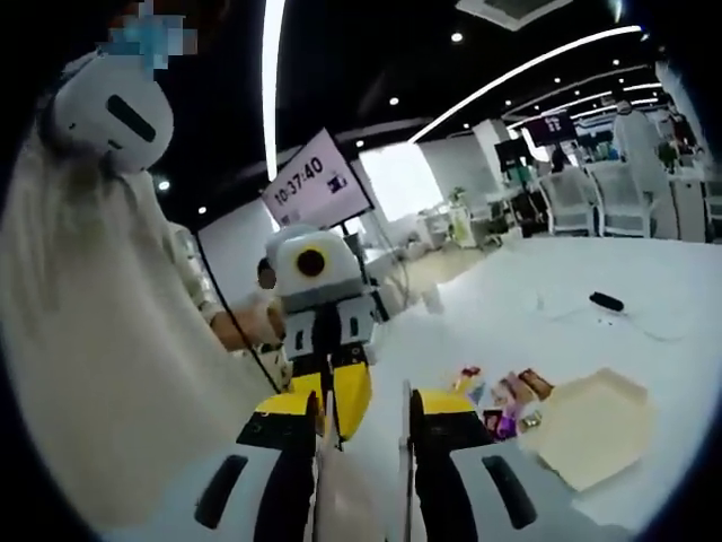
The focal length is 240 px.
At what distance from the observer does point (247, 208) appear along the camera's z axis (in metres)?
4.075

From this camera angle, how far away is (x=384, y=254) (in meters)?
2.535

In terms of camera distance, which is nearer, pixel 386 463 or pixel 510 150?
pixel 386 463

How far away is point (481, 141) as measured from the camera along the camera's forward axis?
483.0 centimetres

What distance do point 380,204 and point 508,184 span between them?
2.684m

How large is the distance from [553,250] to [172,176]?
415.8 cm

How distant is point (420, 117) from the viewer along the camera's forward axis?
4019mm

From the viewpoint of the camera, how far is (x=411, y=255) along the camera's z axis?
492.0 cm

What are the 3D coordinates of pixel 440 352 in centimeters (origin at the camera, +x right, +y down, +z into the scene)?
(19.9, 19.2, 58.9)

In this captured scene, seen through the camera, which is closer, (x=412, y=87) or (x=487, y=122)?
(x=412, y=87)

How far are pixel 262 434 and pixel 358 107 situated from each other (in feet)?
13.846

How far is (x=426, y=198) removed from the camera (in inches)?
203.69

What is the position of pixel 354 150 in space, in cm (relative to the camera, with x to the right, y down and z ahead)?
(-22.8, -285.3, 472.3)

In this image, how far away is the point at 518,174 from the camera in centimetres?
307.5

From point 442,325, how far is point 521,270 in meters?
0.411

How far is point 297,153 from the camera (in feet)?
2.763

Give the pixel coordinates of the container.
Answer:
(592, 429)

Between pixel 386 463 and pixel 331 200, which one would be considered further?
pixel 331 200
